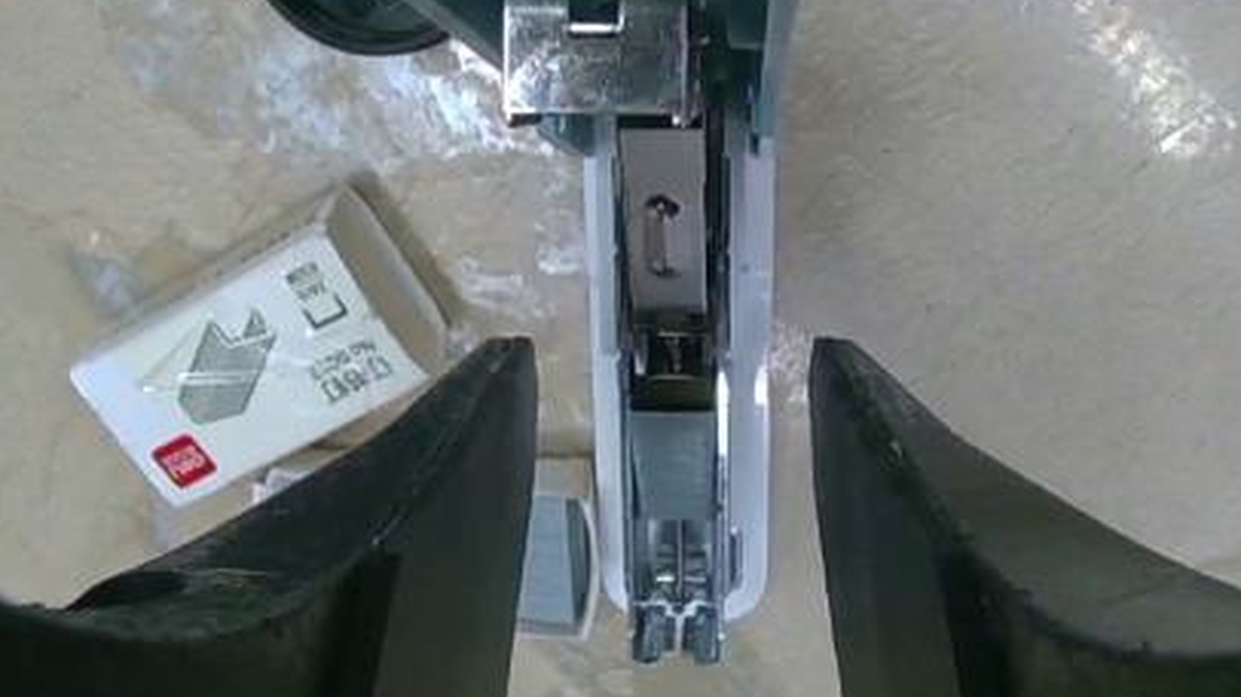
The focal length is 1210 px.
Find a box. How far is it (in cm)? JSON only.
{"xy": [307, 331], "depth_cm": 19.0}
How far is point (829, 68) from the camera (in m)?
0.19
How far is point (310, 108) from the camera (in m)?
0.20
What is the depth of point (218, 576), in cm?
7.5
